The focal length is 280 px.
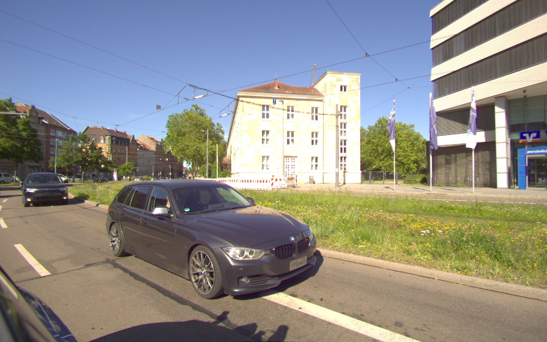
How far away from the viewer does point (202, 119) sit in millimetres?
64793

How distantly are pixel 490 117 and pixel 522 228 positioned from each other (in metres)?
28.2

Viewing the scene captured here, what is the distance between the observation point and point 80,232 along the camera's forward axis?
763 cm

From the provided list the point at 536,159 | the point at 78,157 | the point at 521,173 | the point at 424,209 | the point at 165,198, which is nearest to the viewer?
the point at 165,198

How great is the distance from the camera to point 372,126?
67535mm

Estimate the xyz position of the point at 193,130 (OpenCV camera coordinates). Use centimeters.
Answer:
(-1684, -857, 6266)

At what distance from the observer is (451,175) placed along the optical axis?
33.4 metres

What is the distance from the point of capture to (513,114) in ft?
88.7

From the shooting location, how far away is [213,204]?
219 inches

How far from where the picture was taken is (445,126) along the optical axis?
31.5 metres

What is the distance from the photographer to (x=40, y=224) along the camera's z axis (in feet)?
29.5

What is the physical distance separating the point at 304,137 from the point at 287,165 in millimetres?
4692

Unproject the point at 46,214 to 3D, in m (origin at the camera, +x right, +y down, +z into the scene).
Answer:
(-8.90, 1.73, 11.38)

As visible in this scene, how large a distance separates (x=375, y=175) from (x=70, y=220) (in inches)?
2661

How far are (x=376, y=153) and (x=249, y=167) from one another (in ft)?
120

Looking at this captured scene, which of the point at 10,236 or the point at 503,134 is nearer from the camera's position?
the point at 10,236

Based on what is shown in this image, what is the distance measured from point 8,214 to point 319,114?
1414 inches

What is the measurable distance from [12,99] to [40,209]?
139 ft

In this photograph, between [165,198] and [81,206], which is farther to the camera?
[81,206]

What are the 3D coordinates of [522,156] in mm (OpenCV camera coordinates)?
(21774, -1097, 24489)

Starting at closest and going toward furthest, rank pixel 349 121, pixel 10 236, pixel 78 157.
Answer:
pixel 10 236 < pixel 349 121 < pixel 78 157

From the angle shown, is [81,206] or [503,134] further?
[503,134]

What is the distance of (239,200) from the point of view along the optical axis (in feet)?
17.3
